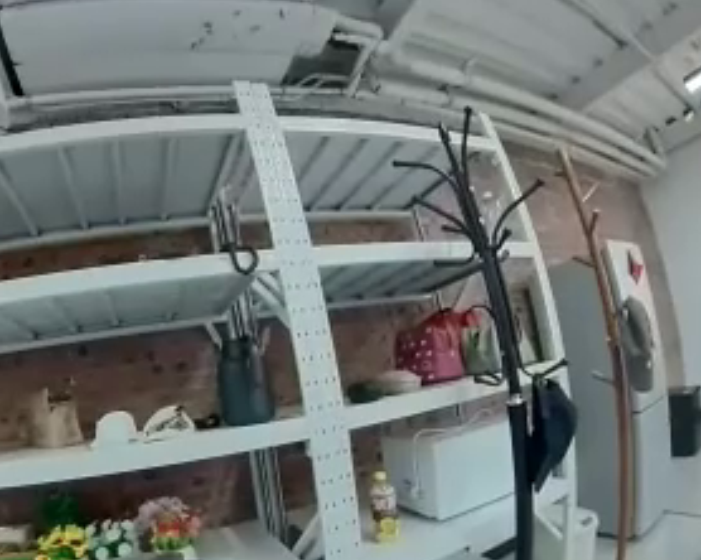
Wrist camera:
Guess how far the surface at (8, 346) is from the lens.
Roughly 96.6 cm from the viewpoint.

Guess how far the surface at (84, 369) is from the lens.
Roughly 114.0 cm from the viewpoint.

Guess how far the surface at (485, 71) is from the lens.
Roughly 266.4 cm from the viewpoint.

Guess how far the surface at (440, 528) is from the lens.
Roughly 106.3 cm from the viewpoint.

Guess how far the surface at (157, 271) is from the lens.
Roughly 78.6 cm from the viewpoint.

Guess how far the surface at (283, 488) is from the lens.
Roughly 136.9 cm from the viewpoint.

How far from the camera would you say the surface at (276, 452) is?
The surface at (276, 452) sits about 134.0 cm away.

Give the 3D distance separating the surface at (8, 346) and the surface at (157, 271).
I'd say 81.4 cm.

